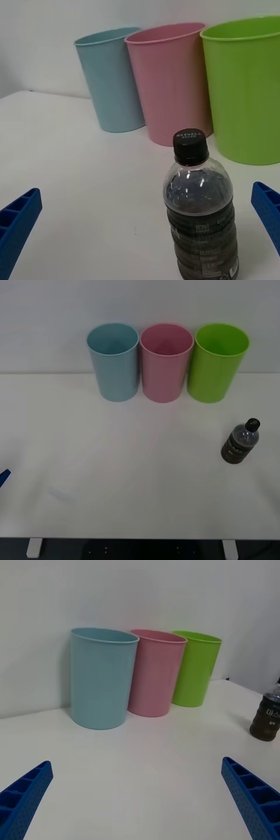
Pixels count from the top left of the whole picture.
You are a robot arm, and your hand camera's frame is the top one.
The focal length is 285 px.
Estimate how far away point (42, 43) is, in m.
0.973
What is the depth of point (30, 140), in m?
0.745
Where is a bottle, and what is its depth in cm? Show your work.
Pixel: (200, 214)
Opposite edges: (167, 218), (233, 205)
Size in pixels = √((233 - 167)² + (218 - 205)²) = 67 px
Physical size ≈ 6.6 cm
Depth = focal length × physical size / size in pixels = 285 × 6.6 / 67 = 28.1 cm
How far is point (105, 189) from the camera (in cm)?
50.4
